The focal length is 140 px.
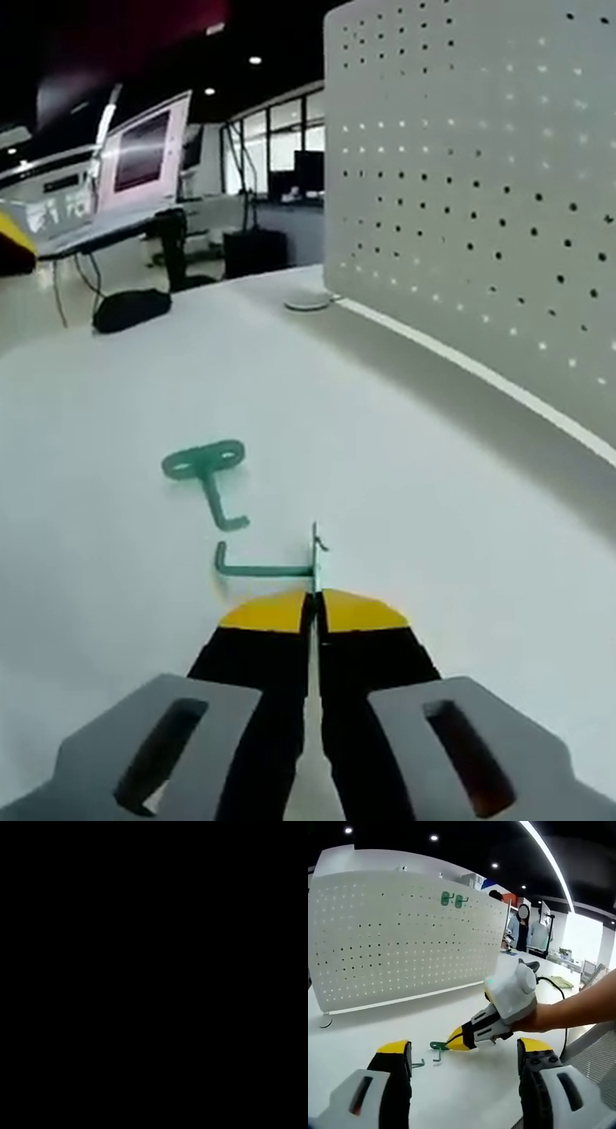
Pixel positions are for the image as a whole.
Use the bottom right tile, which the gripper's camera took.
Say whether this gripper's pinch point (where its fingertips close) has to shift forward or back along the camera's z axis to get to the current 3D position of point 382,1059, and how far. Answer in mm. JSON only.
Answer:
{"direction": "back", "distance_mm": 61}

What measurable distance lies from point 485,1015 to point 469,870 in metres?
3.81

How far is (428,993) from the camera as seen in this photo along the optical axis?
445 millimetres

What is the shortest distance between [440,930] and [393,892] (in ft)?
0.60

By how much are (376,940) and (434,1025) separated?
260 mm

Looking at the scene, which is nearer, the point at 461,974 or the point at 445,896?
the point at 445,896

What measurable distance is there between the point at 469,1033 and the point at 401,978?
25.1 centimetres

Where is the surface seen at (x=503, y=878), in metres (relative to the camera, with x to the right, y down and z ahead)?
(1.265, -2.977, 3.258)

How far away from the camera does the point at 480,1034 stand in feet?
0.70

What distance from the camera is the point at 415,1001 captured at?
1.315ft

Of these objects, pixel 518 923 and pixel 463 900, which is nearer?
pixel 463 900

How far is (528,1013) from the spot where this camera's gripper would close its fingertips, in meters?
0.12

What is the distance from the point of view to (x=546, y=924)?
1.82 m

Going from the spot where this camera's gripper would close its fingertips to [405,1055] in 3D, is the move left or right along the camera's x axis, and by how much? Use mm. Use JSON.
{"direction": "left", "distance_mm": 37}

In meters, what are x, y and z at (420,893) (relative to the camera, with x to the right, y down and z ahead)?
(-0.111, -0.216, 0.302)

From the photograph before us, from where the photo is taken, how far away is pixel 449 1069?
208 mm

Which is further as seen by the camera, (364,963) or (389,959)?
(389,959)

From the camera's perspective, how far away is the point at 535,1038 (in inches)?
11.85

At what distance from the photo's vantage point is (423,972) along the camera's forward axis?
0.41m

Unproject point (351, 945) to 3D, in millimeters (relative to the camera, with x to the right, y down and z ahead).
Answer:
(-266, -74, 241)

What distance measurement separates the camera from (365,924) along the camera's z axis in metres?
0.25

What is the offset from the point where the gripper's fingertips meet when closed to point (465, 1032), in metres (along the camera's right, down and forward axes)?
(0.009, 0.052, 0.112)

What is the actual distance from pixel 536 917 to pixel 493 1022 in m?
5.66

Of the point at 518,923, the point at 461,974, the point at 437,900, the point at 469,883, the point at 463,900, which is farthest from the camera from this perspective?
the point at 469,883

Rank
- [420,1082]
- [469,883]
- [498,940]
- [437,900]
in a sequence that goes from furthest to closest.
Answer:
[469,883] > [498,940] > [437,900] > [420,1082]

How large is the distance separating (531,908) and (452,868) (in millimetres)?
3746

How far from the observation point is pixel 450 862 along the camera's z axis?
2400mm
